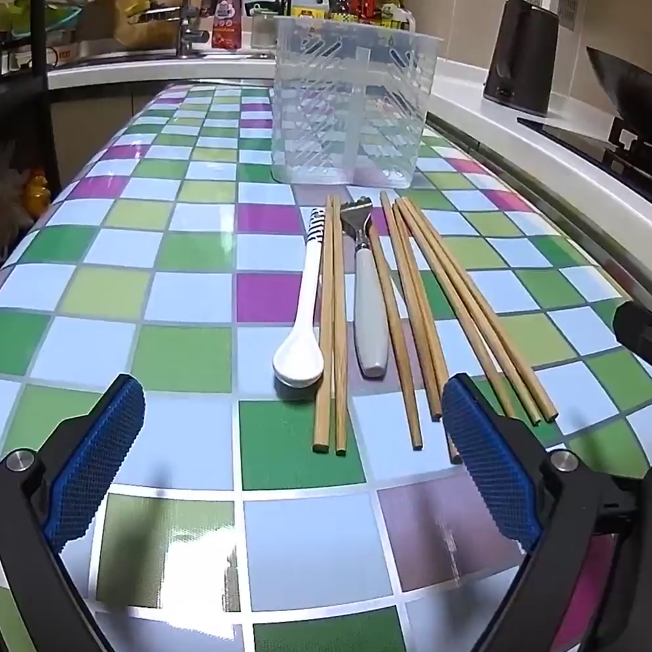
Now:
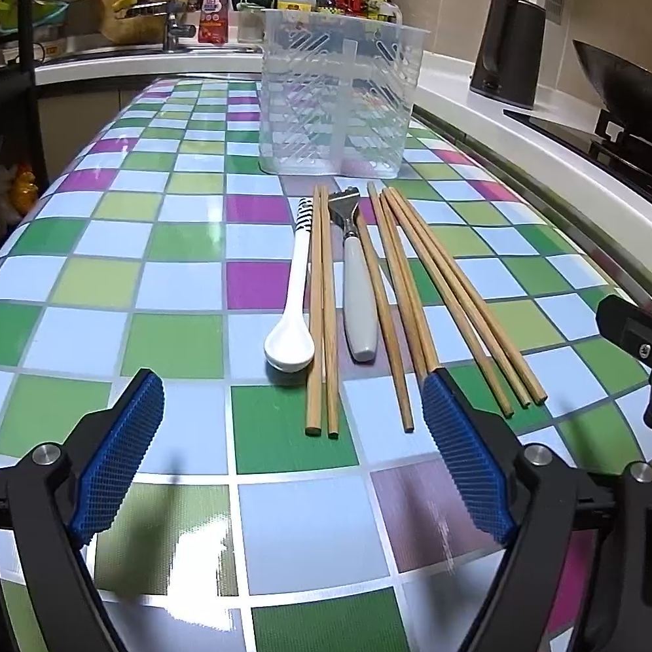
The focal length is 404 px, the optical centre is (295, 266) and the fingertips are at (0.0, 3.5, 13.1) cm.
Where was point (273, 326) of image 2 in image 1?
[283, 339]
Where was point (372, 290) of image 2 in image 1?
[383, 303]
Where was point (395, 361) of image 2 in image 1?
[405, 376]
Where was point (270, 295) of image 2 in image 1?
[280, 308]
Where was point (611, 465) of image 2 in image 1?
[630, 473]
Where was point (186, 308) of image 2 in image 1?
[195, 320]
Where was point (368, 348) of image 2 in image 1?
[378, 364]
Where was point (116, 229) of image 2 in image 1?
[126, 238]
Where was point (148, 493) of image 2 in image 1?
[143, 506]
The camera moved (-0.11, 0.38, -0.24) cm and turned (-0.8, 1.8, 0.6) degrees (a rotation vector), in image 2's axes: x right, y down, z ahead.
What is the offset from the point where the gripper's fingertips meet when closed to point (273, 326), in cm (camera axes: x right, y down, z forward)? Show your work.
In image 1: (283, 339)
Lens distortion: small
With the camera's turn undone = (283, 339) rotated by (0.8, -1.8, -0.6) degrees = (271, 333)
Disparity in y = 333 - 326 = 7 px, too small to triangulate
Depth: about 20.4 cm
Right of the camera = (x - centre x) * depth / focal length = (273 - 295) * 20.4 / 404 = -1.1 cm
Down from the camera = (y - centre y) * depth / focal length = (326 - 266) * 20.4 / 404 = 3.0 cm
From the fingertips = (right, down, depth) - fingertips = (-1.1, 3.0, 20.4) - (0.0, 3.5, 13.1) = (-1.1, -0.5, 7.3) cm
Would the fingertips close on that exact spot? no
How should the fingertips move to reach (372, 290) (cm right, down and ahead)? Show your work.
In image 1: (383, 303)
Lens distortion: small
With the camera's turn undone = (383, 303) rotated by (0.8, -1.8, -0.6) degrees = (370, 296)
Disparity in y = 296 - 290 = 6 px, too small to triangulate
Depth: about 21.9 cm
Right of the camera = (x - centre x) * depth / focal length = (372 - 295) * 21.9 / 404 = 4.2 cm
Down from the camera = (y - centre y) * depth / focal length = (290 - 266) * 21.9 / 404 = 1.3 cm
From the fingertips = (right, down, depth) - fingertips = (4.2, 1.3, 21.9) - (0.0, 3.5, 13.1) = (4.2, -2.2, 8.8) cm
Would the fingertips close on that exact spot? no
